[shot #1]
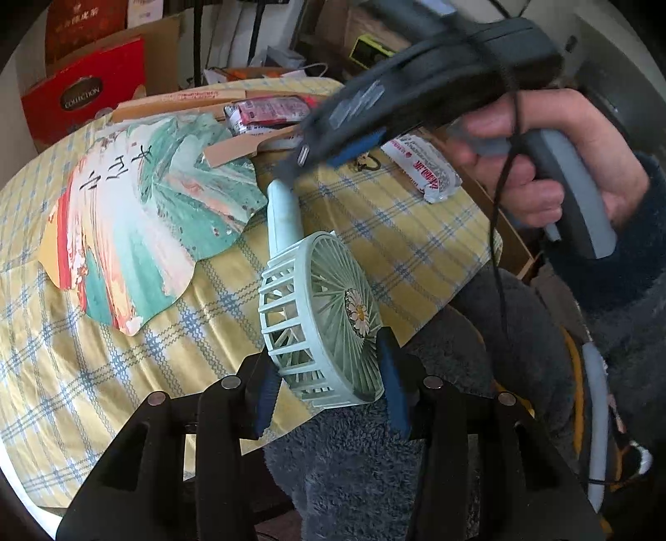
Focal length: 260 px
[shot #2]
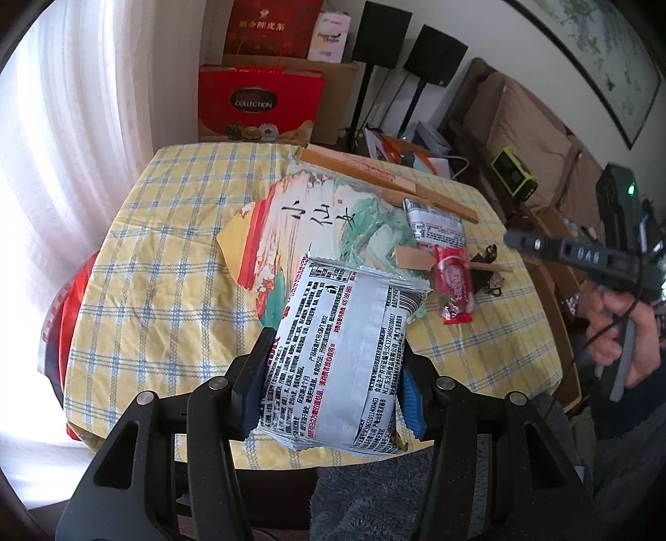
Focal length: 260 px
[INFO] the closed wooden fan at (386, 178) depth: 0.351 meters
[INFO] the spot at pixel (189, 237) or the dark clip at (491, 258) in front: The spot at pixel (189, 237)
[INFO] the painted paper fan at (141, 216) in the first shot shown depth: 0.147 meters
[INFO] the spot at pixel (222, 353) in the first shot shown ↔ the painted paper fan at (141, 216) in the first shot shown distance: 0.114 meters
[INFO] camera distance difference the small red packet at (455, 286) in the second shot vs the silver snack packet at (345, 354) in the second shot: 0.153 meters
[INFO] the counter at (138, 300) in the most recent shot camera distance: 0.183 meters
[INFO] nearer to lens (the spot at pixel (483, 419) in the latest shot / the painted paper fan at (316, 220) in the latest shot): The spot at pixel (483, 419) in the latest shot
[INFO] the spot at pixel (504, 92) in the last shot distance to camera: 0.659 meters
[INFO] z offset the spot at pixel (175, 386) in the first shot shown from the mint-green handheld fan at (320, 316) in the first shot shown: 0.021 meters
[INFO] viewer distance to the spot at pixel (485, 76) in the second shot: 0.717 meters
